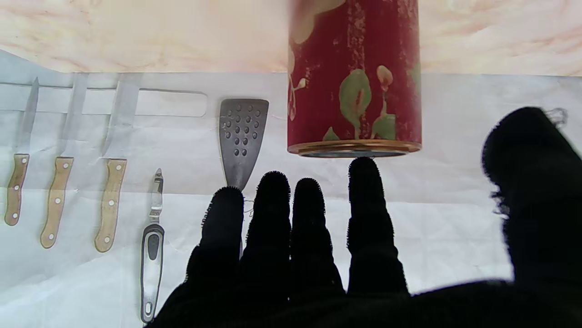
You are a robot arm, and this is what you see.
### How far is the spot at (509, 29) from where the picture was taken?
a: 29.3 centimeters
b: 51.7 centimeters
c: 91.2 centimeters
a

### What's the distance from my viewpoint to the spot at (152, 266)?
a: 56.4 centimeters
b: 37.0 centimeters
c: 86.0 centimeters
b

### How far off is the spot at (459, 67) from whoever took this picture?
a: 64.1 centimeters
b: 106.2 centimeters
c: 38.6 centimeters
c

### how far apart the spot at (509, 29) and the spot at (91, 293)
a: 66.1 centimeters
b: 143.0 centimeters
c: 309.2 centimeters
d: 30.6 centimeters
a

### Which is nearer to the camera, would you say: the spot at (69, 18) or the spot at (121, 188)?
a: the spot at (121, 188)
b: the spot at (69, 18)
b

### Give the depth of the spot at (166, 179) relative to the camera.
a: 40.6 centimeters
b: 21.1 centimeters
a

